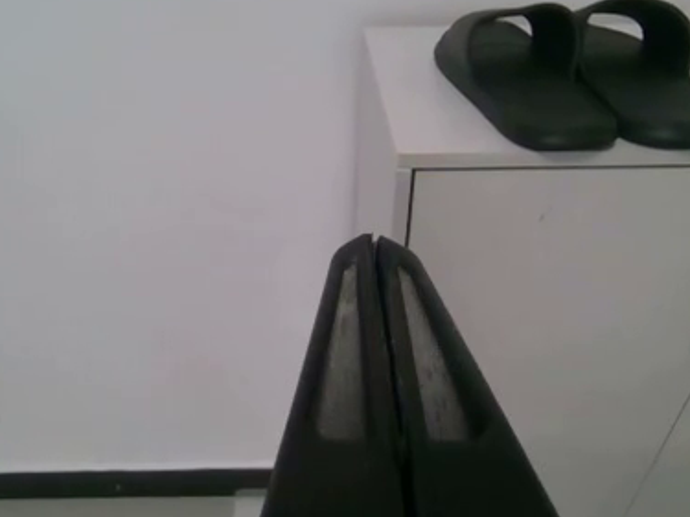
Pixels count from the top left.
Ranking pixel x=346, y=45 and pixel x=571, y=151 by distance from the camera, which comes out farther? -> pixel x=346, y=45
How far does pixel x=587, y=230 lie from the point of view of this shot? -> approximately 13.8 inches
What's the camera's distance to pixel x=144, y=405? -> approximately 30.5 inches
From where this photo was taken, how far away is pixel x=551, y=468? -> approximately 19.5 inches
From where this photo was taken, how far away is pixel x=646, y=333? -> approximately 16.1 inches
